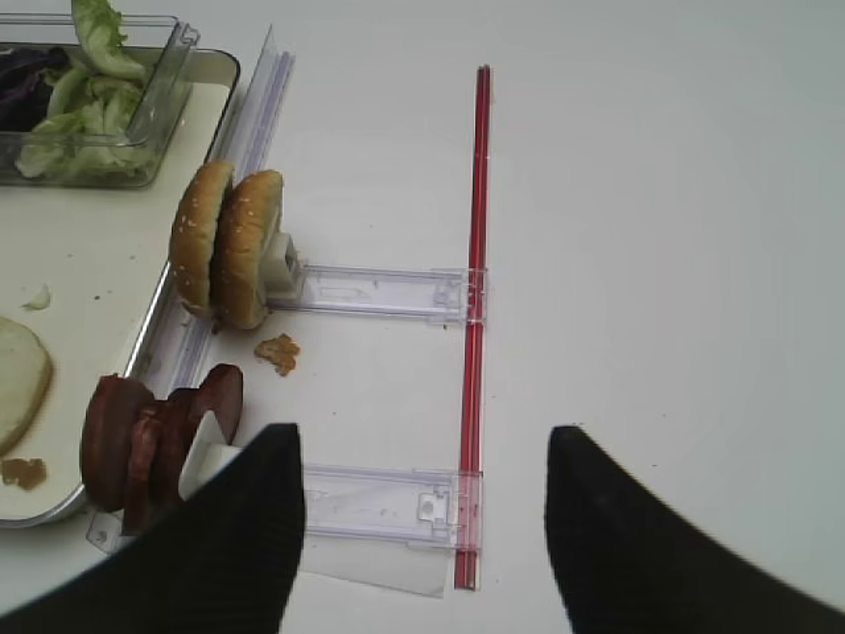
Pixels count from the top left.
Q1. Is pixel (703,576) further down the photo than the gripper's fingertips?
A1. Yes.

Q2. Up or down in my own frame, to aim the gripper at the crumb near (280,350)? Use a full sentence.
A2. In the tool frame, the vertical direction toward the crumb near (280,350) is down.

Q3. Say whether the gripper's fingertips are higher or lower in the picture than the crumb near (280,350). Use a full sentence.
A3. In the picture, the gripper's fingertips appear lower than the crumb near (280,350).

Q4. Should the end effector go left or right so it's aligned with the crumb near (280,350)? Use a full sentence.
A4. Relative to my fingers, the crumb near (280,350) is on my left.

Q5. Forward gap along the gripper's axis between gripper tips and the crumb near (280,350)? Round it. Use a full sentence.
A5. The along-axis distance from the fingertips to the crumb near (280,350) works out to 24 cm.

